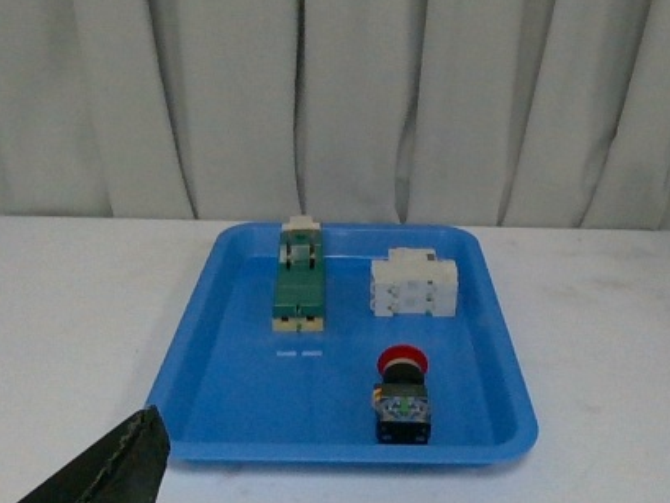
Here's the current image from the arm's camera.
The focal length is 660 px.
Projected onto the approach axis, the distance from the fingertips to the button at x=402, y=397 comes to 27.1 cm.
